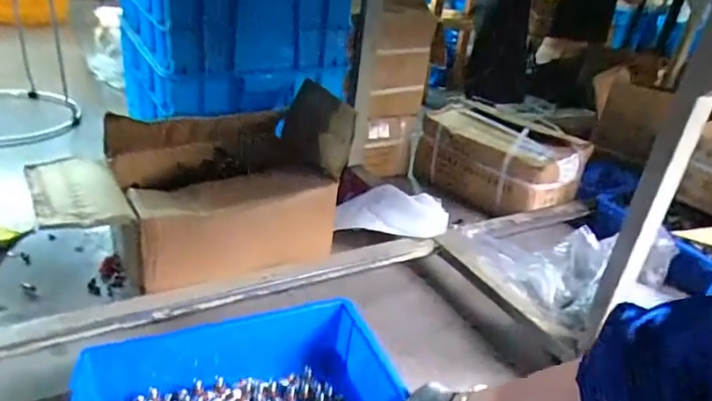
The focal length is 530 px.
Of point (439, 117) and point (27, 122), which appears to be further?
point (27, 122)

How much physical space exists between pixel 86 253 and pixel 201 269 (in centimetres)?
23.2

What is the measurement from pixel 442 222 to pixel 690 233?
402mm

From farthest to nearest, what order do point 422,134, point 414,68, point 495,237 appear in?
point 422,134, point 414,68, point 495,237

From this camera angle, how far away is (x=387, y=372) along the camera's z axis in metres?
0.671

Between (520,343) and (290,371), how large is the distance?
35.4 centimetres

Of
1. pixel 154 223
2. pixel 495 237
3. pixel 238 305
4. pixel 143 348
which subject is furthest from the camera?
pixel 495 237

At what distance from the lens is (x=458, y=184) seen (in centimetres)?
126.1

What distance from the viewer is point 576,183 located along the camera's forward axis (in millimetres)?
1175

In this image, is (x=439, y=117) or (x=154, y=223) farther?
(x=439, y=117)

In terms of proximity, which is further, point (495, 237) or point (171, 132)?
point (495, 237)

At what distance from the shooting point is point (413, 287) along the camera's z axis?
36.85 inches

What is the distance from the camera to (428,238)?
95.0 cm

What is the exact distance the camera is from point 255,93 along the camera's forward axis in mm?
991

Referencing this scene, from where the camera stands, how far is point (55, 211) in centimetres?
70.0

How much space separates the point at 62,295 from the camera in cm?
83.6

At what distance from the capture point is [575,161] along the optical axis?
3.829 feet

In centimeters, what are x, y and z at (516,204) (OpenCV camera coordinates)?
(35.8, 0.9, 119.1)

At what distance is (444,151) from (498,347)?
0.490 meters

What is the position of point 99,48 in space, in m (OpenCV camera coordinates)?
(-0.827, -0.490, 1.704)

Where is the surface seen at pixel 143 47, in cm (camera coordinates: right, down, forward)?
(-41.9, -30.0, 103.8)

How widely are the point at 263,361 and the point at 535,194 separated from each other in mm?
670

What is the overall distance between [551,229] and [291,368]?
615 mm
